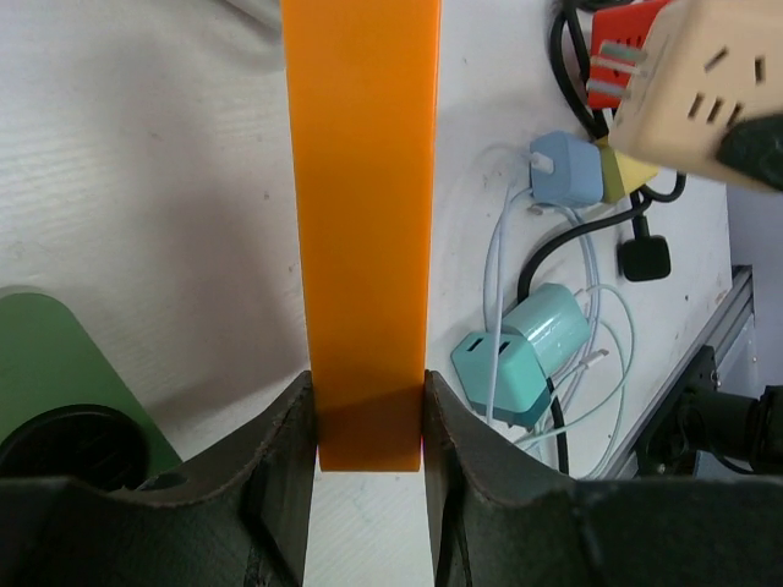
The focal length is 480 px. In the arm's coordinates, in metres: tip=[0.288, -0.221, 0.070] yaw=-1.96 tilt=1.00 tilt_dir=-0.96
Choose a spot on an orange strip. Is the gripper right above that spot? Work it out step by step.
Orange strip: pixel (360, 55)
Spot straight below the gripper: (372, 376)
Error right in the image ≈ -0.032 m
Error up in the image ≈ 0.076 m
Image right, in the arm's axes = (cos(yaw), sin(yaw)) = (cos(-1.96), sin(-1.96)) = (-0.379, -0.925)
Image up, in the arm's axes = (-sin(yaw), cos(yaw)) = (0.925, -0.379)
Move = error right × image right + error up × image up = -0.032 × (-0.379, -0.925) + 0.076 × (0.925, -0.379) = (0.082, 0.001) m
Goal = tip + move = (0.288, -0.221) + (0.082, 0.001) = (0.370, -0.220) m
Length of the move = √(0.082² + 0.001²) = 0.082 m
Lined up (within 0.02 m)? 0.082 ≥ 0.02, so no
